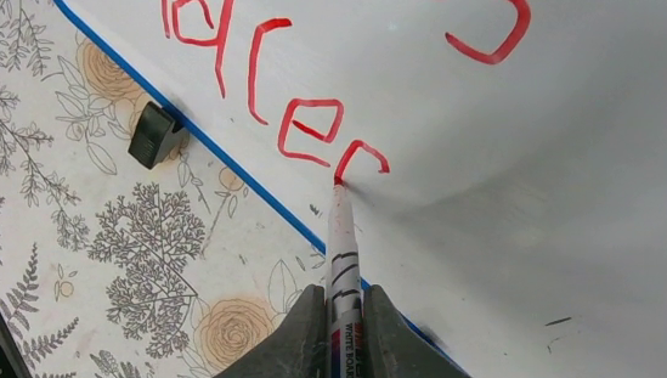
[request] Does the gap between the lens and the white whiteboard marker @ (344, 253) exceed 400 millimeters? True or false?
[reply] False
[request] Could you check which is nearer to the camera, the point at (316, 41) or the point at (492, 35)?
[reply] Checking the point at (316, 41) against the point at (492, 35), the one with less depth is the point at (492, 35).
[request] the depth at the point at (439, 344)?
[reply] The photo places the point at (439, 344) at a depth of 211 millimeters.
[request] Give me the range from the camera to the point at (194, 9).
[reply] The range from the camera to the point at (194, 9) is 188 millimeters.
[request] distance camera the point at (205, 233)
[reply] The depth of the point at (205, 233) is 256 millimeters.
